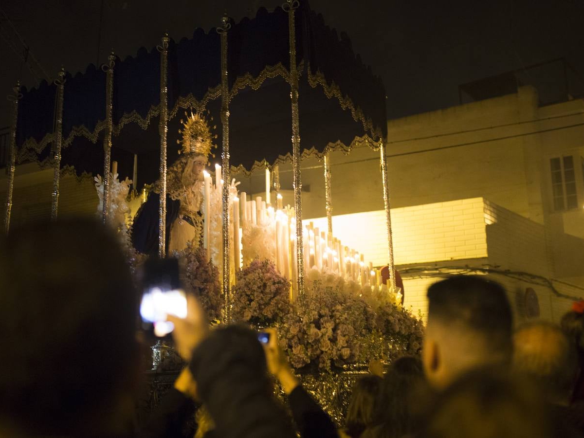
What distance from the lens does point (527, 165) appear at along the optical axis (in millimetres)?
15955

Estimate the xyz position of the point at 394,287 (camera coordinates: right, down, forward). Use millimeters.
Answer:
(1278, 859, 8074)

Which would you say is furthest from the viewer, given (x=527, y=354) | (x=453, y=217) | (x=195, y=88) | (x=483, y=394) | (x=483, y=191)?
(x=483, y=191)

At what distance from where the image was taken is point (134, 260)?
21.9ft

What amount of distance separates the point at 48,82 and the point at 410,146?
1069cm

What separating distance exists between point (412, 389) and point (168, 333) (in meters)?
1.12

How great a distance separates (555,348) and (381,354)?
3.73m

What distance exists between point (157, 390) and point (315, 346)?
1.35 metres

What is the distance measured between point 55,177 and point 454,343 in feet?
25.2

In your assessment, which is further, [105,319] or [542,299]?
[542,299]

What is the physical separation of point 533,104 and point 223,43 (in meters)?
11.6

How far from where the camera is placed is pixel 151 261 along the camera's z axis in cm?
190

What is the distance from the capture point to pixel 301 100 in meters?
8.71

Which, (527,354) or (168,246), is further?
(168,246)

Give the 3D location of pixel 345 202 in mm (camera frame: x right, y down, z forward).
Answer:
(1475, -461, 17755)

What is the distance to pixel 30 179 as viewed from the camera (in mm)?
15099

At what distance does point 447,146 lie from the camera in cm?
1675

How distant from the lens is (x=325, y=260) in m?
7.76

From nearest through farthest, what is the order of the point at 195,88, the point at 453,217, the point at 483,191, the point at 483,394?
the point at 483,394, the point at 195,88, the point at 453,217, the point at 483,191

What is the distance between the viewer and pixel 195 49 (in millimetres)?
7169

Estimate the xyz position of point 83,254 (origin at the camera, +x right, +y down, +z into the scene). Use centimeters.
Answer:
(-36, 6, 113)

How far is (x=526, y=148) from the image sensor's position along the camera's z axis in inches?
629

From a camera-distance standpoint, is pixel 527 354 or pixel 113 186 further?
pixel 113 186
